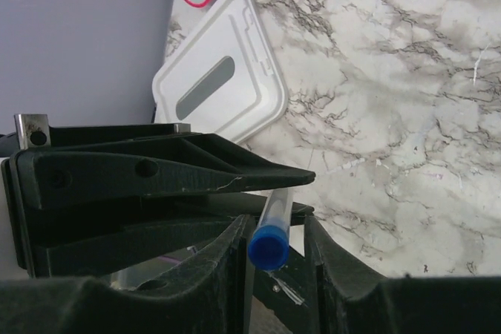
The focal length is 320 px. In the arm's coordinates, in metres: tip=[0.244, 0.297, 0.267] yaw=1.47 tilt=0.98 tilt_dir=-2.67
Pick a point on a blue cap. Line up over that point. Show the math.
Blue cap: pixel (268, 249)
Where the gripper would land: (434, 178)
Gap right in the picture ≈ 0.026 m, ignoring height (the point only appears left of the landing spot because of the viewpoint)
Gap up in the picture ≈ 0.001 m
Picture right, in the arm's axes = (cos(yaw), sin(yaw)) = (cos(1.47), sin(1.47)) = (0.101, 0.995)
Picture up, in the arm's axes = (-sin(yaw), cos(yaw)) = (-0.995, 0.101)
Move = gap right * picture right + gap up * picture up = 0.026 * (0.101, 0.995) + 0.001 * (-0.995, 0.101) = (0.002, 0.026) m
New position = tip + move = (0.244, 0.297) + (0.002, 0.026) = (0.246, 0.323) m
Distance to move = sqrt(0.002^2 + 0.026^2) = 0.026 m
Lined up to begin with (within 0.02 m)? 0.026 >= 0.02, so no
